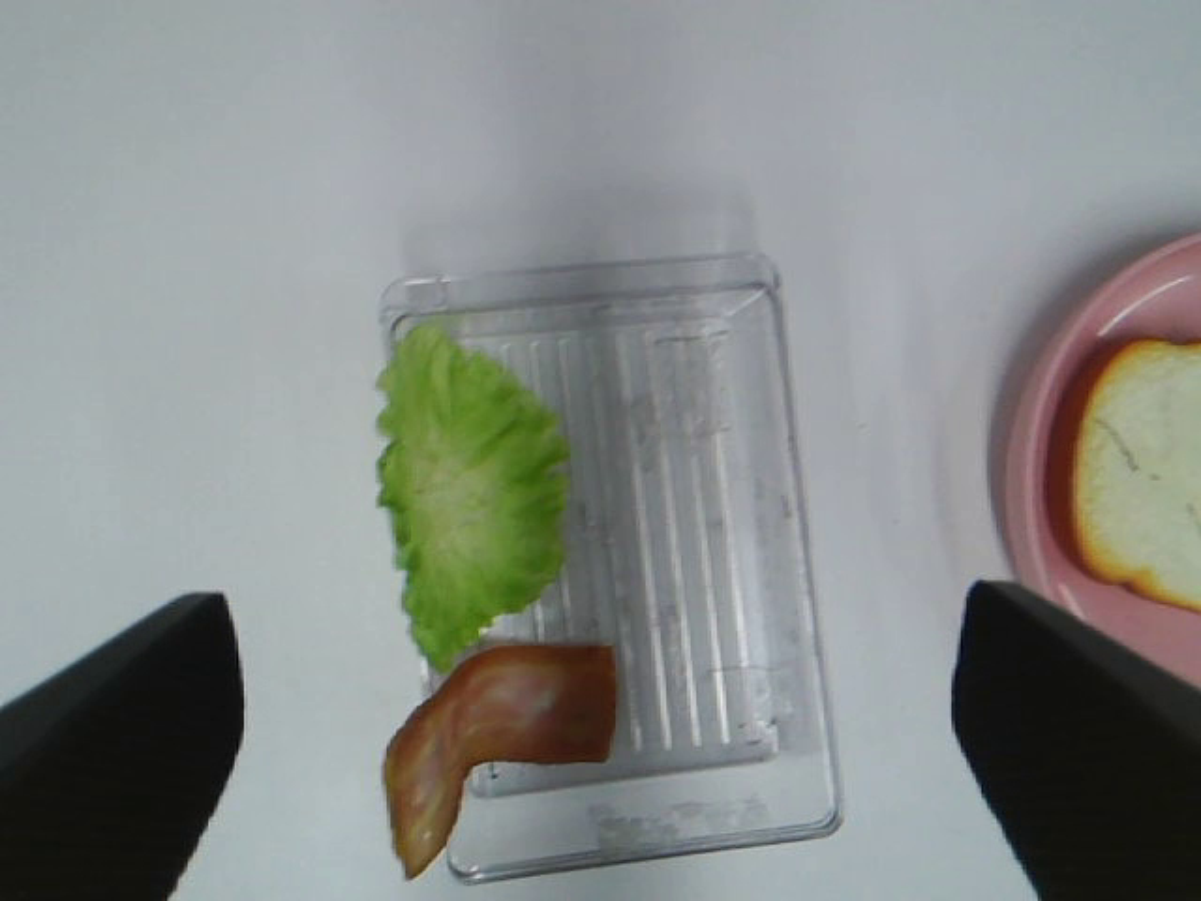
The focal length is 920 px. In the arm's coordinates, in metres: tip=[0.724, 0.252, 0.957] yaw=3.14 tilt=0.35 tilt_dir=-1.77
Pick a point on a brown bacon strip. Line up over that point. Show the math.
Brown bacon strip: at (522, 702)
Going straight down, the gripper lands at: (541, 482)
Offset right in the picture ≈ -0.006 m
Offset up in the picture ≈ -0.081 m
Picture right, in the arm's axes = (cos(yaw), sin(yaw)) = (cos(3.14), sin(3.14)) = (-1.000, 0.002)
Picture up, in the arm's axes = (-sin(yaw), cos(yaw)) = (-0.002, -1.000)
Move = offset right * picture right + offset up * picture up = -0.006 * (-1.000, 0.002) + (-0.081) * (-0.002, -1.000) = (0.006, 0.081) m
New position = tip + move = (0.724, 0.252) + (0.006, 0.081) = (0.730, 0.333) m
Distance to move = sqrt(0.006^2 + 0.081^2) = 0.081 m
Already lined up (within 0.02 m)? 0.081 >= 0.02, so no
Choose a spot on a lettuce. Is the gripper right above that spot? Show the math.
Lettuce: at (473, 483)
Going straight down, the gripper lands at: (541, 482)
Offset right in the picture ≈ -0.025 m
Offset up in the picture ≈ 0.000 m
Picture right, in the arm's axes = (cos(yaw), sin(yaw)) = (cos(3.14), sin(3.14)) = (-1.000, 0.002)
Picture up, in the arm's axes = (-sin(yaw), cos(yaw)) = (-0.002, -1.000)
Move = offset right * picture right + offset up * picture up = -0.025 * (-1.000, 0.002) + 0.000 * (-0.002, -1.000) = (0.025, 0.000) m
New position = tip + move = (0.724, 0.252) + (0.025, 0.000) = (0.749, 0.252) m
Distance to move = sqrt(0.025^2 + 0.000^2) = 0.025 m
Lined up (within 0.02 m)? 0.025 >= 0.02, so no
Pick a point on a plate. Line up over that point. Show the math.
Plate: at (1153, 299)
Going straight down, the gripper lands at: (541, 482)
Offset right in the picture ≈ 0.235 m
Offset up in the picture ≈ 0.073 m
Picture right, in the arm's axes = (cos(yaw), sin(yaw)) = (cos(3.14), sin(3.14)) = (-1.000, 0.002)
Picture up, in the arm's axes = (-sin(yaw), cos(yaw)) = (-0.002, -1.000)
Move = offset right * picture right + offset up * picture up = 0.235 * (-1.000, 0.002) + 0.073 * (-0.002, -1.000) = (-0.235, -0.073) m
New position = tip + move = (0.724, 0.252) + (-0.235, -0.073) = (0.489, 0.179) m
Distance to move = sqrt((-0.235)^2 + (-0.073)^2) = 0.246 m
Already lined up (within 0.02 m)? 0.246 >= 0.02, so no
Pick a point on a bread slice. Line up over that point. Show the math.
Bread slice: at (1136, 458)
Going straight down, the gripper lands at: (541, 482)
Offset right in the picture ≈ 0.219 m
Offset up in the picture ≈ 0.012 m
Picture right, in the arm's axes = (cos(yaw), sin(yaw)) = (cos(3.14), sin(3.14)) = (-1.000, 0.002)
Picture up, in the arm's axes = (-sin(yaw), cos(yaw)) = (-0.002, -1.000)
Move = offset right * picture right + offset up * picture up = 0.219 * (-1.000, 0.002) + 0.012 * (-0.002, -1.000) = (-0.219, -0.012) m
New position = tip + move = (0.724, 0.252) + (-0.219, -0.012) = (0.505, 0.240) m
Distance to move = sqrt((-0.219)^2 + (-0.012)^2) = 0.219 m
Already lined up (within 0.02 m)? 0.219 >= 0.02, so no
